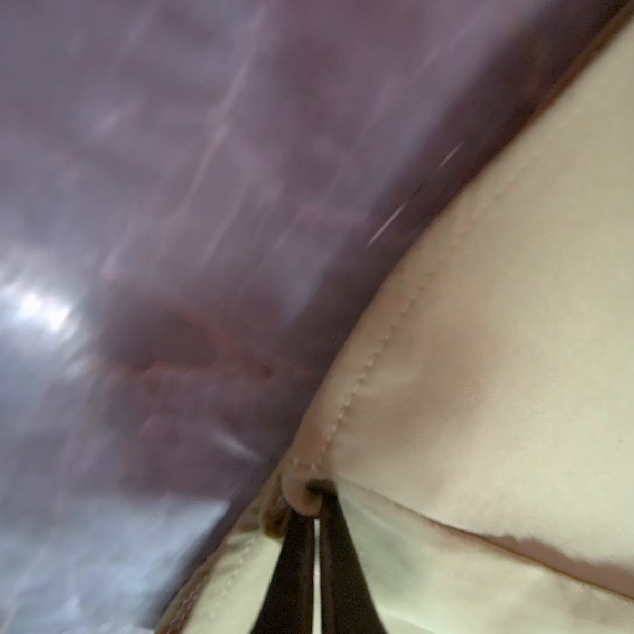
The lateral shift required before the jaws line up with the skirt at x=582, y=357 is 66 millimetres to the right.
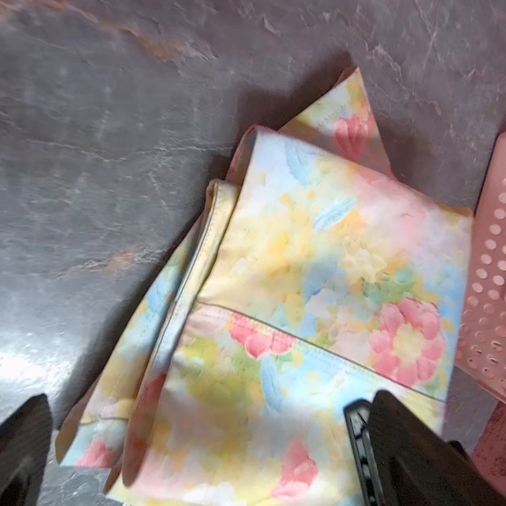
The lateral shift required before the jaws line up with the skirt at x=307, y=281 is 56 millimetres to the right.
